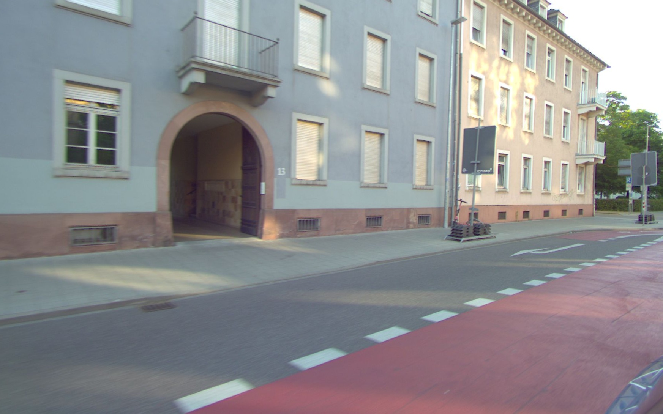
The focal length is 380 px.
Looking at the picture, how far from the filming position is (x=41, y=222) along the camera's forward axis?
25.6 ft

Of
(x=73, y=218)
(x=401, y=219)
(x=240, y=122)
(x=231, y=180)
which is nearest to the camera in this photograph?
(x=73, y=218)

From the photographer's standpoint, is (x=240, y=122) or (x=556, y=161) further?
(x=556, y=161)

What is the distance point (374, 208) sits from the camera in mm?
13809

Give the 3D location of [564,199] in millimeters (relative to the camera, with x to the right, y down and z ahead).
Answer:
(15501, -459, 24816)

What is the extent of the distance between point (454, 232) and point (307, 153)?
5.58m

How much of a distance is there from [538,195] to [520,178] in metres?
2.51

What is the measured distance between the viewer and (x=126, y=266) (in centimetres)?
738

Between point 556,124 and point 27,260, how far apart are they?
26626 mm

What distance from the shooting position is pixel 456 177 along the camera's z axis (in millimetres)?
17135

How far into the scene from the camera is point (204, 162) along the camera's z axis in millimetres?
15352

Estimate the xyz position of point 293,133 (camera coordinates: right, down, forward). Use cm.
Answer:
(-116, -217, 1151)

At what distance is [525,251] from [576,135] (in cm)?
1995

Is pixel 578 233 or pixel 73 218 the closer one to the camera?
pixel 73 218

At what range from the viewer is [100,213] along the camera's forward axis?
8.44 meters

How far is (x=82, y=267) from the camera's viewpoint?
7176mm

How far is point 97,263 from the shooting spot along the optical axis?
7.49 m

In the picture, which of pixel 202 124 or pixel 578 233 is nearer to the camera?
pixel 202 124

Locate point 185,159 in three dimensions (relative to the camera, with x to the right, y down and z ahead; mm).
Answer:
(-6667, -2105, 17248)

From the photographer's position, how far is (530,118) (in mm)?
21723

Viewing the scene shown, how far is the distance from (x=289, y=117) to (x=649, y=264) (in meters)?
9.72

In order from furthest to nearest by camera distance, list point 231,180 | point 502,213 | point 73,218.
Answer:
1. point 502,213
2. point 231,180
3. point 73,218

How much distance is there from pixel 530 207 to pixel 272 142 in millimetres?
17165
